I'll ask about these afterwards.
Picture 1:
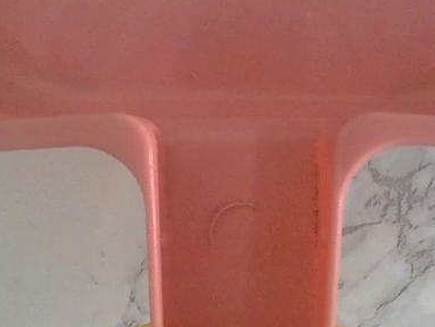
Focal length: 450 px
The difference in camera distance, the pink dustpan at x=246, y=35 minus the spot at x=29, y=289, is -5.2cm.
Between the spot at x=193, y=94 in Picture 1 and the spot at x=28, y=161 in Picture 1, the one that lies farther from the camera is the spot at x=28, y=161 in Picture 1.
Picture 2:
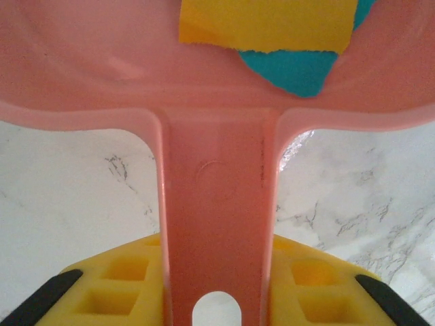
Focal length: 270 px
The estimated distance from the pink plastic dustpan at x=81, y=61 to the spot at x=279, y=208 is 10.8cm.
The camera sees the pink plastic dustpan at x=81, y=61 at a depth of 8.6cm.
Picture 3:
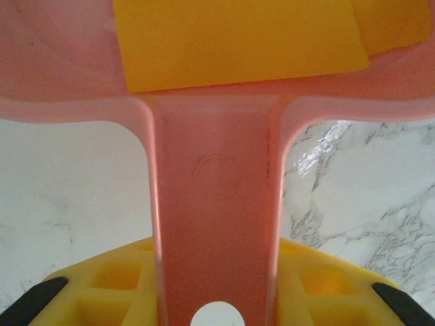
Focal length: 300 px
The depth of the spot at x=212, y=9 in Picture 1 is 9.6cm.
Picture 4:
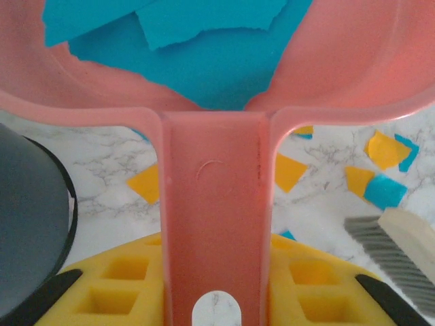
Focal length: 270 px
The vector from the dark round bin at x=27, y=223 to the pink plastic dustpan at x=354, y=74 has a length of 26.4cm.
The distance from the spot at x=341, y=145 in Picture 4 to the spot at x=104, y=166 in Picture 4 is 35.6cm.
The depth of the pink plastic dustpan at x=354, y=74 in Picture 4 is 8.6cm.
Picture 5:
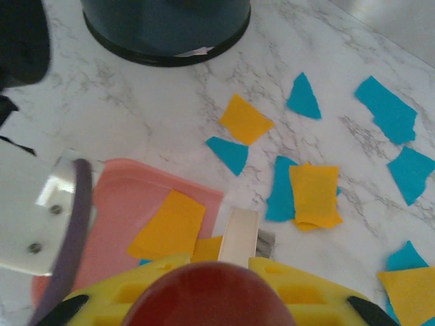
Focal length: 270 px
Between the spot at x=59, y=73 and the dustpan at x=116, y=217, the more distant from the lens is the spot at x=59, y=73.
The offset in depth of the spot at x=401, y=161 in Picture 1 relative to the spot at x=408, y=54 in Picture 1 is 3.7cm.
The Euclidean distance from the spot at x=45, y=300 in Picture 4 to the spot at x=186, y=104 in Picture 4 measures 6.5cm.
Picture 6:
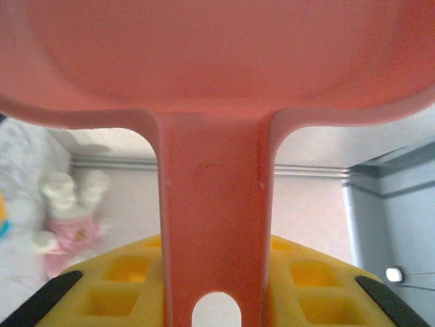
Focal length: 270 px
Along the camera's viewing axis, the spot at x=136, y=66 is 9.0cm out.
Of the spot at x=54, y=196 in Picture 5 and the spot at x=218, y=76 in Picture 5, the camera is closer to the spot at x=54, y=196 in Picture 5.
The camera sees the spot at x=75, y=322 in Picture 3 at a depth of 6.3cm.
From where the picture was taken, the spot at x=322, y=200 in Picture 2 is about 13.7cm away.
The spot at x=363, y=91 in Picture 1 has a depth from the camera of 9.4cm.
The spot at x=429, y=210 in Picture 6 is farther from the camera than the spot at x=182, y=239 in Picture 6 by 220.7cm.
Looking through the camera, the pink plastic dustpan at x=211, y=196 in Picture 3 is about 6.2cm away.
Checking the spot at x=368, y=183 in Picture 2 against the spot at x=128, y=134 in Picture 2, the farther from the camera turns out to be the spot at x=368, y=183 in Picture 2.
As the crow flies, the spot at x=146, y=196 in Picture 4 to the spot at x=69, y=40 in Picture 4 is 28.0cm.
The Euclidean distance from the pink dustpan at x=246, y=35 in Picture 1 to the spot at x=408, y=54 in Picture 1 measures 3.4cm.
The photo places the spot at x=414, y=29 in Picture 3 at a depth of 8.0cm.
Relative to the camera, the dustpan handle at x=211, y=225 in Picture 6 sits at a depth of 6.4cm.
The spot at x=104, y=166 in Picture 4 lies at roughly 35.2cm from the camera.
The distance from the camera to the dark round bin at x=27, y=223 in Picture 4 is 22.8cm.
